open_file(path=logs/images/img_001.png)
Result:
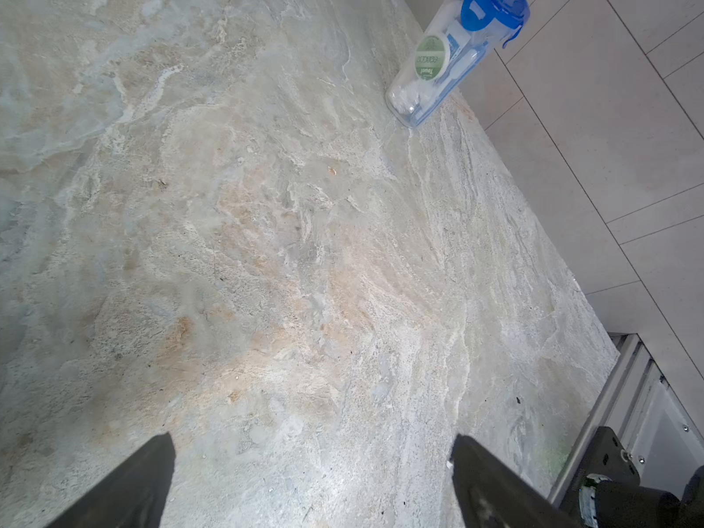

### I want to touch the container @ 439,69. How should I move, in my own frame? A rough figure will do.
right: 15 cm, up: 14 cm and forward: 35 cm

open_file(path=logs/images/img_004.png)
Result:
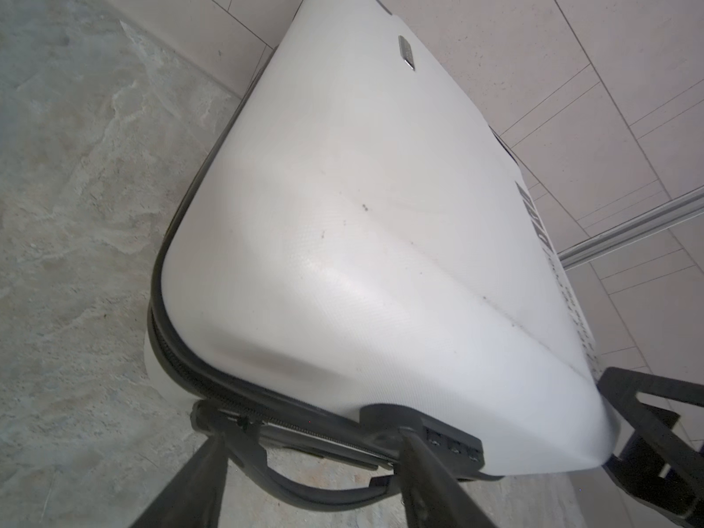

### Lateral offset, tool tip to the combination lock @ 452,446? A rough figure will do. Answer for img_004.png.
right: 6 cm

